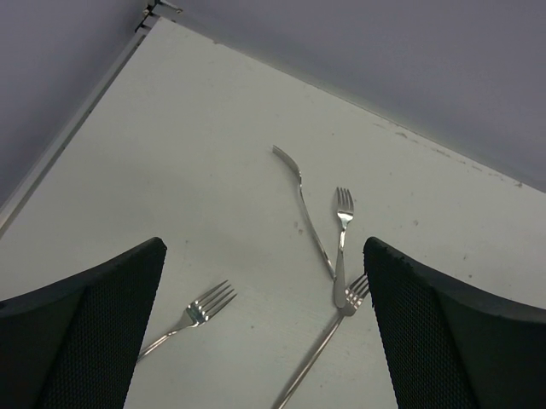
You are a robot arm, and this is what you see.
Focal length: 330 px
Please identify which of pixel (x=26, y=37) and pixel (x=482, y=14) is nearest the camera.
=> pixel (x=26, y=37)
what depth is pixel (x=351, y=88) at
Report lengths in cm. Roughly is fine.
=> about 55 cm
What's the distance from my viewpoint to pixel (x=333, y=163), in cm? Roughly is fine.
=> about 48 cm
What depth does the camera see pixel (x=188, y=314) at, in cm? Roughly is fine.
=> about 36 cm
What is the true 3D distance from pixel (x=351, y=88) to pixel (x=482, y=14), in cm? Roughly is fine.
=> about 20 cm
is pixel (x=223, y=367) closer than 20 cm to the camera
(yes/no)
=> no
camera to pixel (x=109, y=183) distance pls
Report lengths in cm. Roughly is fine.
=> about 39 cm
